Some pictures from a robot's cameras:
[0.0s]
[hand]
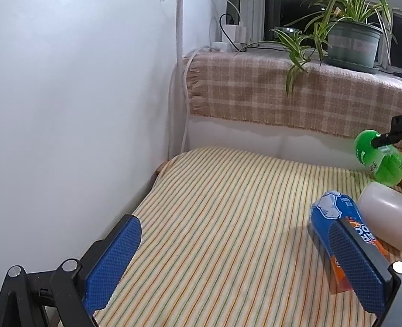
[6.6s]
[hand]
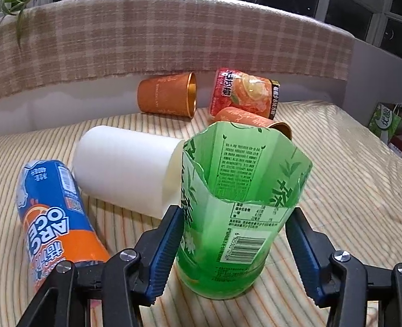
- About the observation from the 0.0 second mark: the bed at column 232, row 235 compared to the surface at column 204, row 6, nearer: bed at column 232, row 235
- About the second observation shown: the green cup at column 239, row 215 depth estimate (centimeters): 8.7
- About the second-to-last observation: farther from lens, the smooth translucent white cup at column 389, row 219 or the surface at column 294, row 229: surface at column 294, row 229
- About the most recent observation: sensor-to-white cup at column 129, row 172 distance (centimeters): 17.1
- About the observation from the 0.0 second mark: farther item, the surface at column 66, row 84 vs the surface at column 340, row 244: surface at column 66, row 84
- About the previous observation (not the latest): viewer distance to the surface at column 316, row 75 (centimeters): 36.1
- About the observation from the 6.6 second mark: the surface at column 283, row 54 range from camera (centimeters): 39.1
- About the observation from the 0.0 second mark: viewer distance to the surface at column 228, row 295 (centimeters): 21.4
